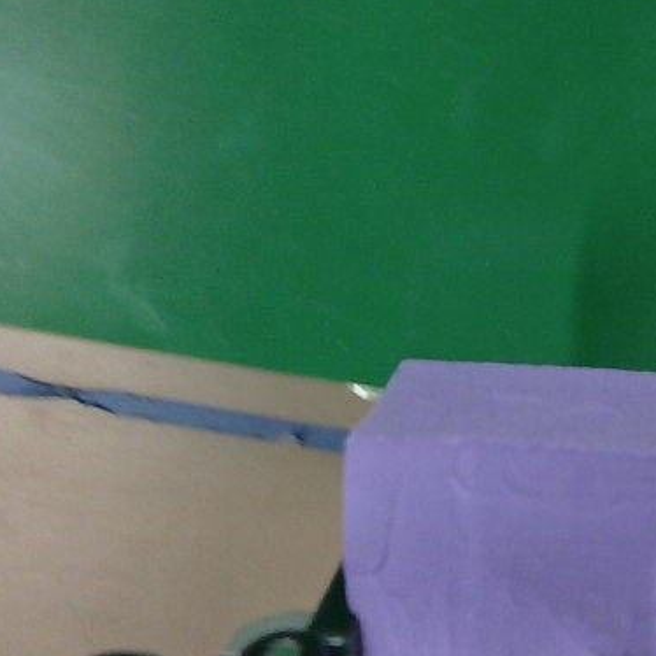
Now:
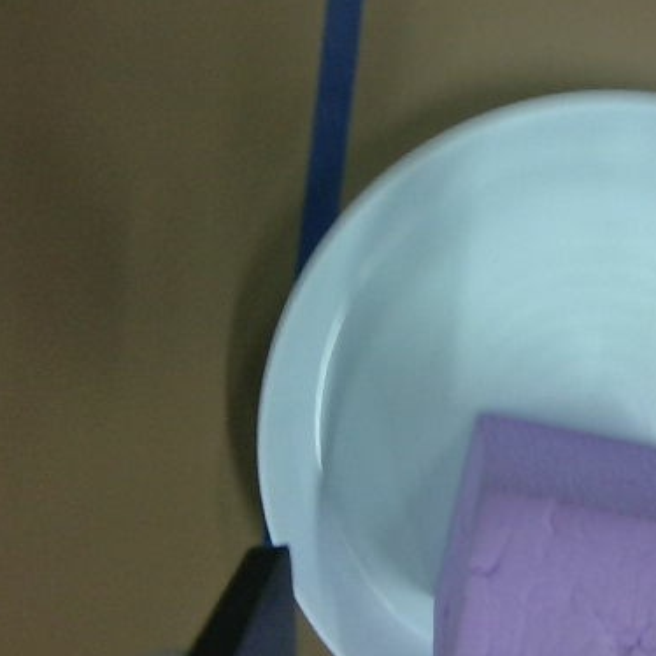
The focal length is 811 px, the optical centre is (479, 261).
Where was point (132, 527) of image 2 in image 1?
out of view
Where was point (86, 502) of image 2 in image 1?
out of view
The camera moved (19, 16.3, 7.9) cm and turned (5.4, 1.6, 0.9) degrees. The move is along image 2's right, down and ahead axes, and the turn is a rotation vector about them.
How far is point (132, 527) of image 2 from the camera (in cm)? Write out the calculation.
In image 1: out of view, so can't triangulate
Depth ≈ 25.9 cm
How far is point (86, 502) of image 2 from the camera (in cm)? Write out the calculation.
In image 1: out of view, so can't triangulate
Depth ≈ 25.7 cm
